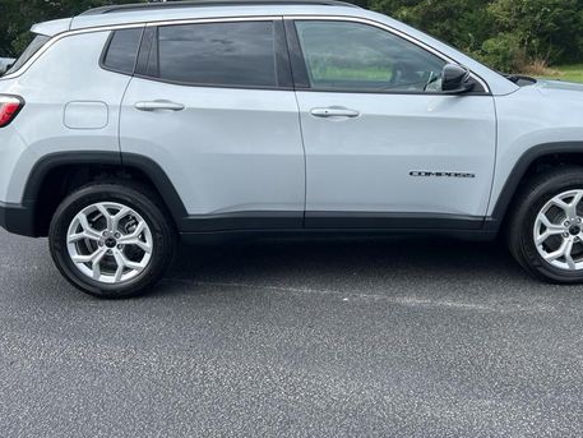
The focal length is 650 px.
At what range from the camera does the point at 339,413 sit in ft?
9.79

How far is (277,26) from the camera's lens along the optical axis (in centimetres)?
423

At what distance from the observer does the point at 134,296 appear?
4447 millimetres

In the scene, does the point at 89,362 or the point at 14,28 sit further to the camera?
the point at 14,28

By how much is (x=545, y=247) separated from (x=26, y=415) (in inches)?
128

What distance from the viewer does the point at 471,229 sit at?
167 inches

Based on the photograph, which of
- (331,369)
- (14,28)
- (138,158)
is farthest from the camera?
(14,28)

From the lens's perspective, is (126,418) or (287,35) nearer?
(126,418)

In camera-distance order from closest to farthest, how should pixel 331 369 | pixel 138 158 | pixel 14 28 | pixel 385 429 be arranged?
pixel 385 429, pixel 331 369, pixel 138 158, pixel 14 28

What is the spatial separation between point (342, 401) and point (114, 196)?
2.07 m

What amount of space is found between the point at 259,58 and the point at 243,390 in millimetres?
2110

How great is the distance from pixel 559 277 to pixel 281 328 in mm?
1899

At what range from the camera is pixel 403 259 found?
4985 millimetres

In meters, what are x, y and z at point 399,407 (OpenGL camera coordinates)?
(0.50, -0.86, -2.99)

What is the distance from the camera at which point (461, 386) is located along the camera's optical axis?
10.3 feet

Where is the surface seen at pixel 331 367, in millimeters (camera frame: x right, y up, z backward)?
(207, -765, -3401)

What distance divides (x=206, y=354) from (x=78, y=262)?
50.7 inches

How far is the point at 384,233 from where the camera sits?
4297 mm

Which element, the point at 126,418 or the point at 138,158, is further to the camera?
the point at 138,158

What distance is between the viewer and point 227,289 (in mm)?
4539

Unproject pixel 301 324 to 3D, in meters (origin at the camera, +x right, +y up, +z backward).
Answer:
(0.06, -0.63, -3.91)

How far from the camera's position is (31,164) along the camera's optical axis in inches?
166

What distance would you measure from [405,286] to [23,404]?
95.2 inches
